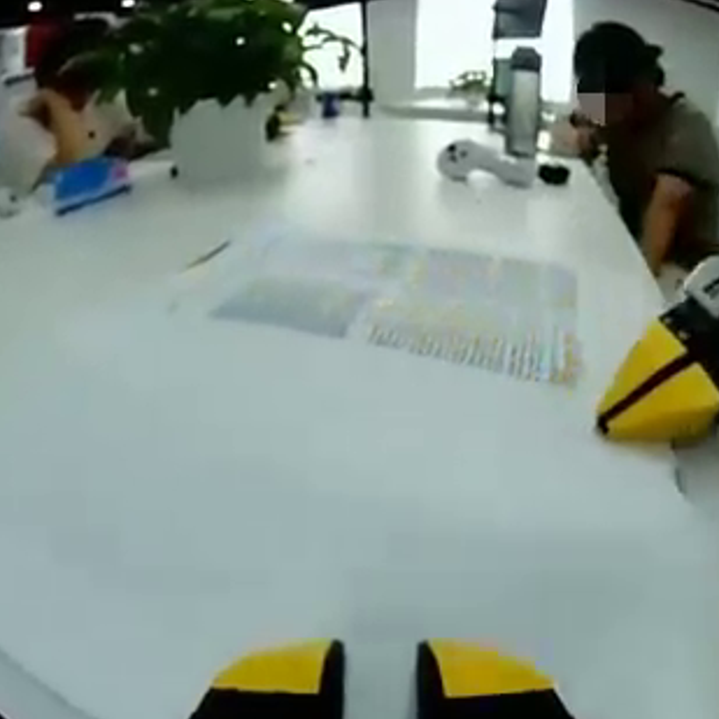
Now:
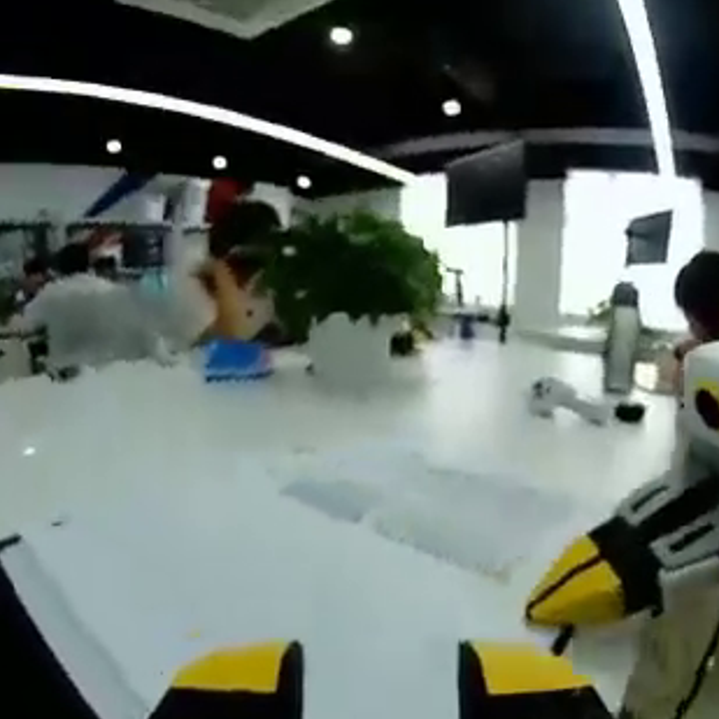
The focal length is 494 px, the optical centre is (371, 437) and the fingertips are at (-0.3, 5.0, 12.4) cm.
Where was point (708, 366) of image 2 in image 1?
out of view
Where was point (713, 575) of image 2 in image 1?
out of view
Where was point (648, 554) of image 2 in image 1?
out of view
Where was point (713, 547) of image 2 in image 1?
out of view
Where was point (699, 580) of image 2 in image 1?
out of view
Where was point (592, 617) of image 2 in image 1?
[685, 435]
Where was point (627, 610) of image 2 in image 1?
[716, 423]
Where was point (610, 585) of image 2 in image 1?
[711, 400]
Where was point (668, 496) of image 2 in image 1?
out of view
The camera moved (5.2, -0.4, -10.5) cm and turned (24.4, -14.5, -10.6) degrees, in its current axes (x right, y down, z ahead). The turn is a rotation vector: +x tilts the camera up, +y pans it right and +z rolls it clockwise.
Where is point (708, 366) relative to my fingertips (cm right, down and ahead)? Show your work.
Match in image 1: out of view, so can't triangulate
Estimated depth ≈ 19.2 cm
Right of the camera ≈ 16.0 cm
Down from the camera ≈ -3.3 cm
From the fingertips = (right, down, depth) - fingertips = (16.0, -3.3, 19.2) - (-0.3, 5.0, 12.4) = (16.3, -8.3, 6.8) cm
Is that point where the fingertips would close? no
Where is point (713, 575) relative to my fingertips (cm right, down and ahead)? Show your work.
Match in image 1: out of view, so can't triangulate
Estimated depth ≈ 18.2 cm
Right of the camera ≈ 15.9 cm
Down from the camera ≈ 6.4 cm
From the fingertips = (right, down, depth) - fingertips = (15.9, 6.4, 18.2) - (-0.3, 5.0, 12.4) = (16.2, 1.4, 5.8) cm
Is that point where the fingertips would close? no
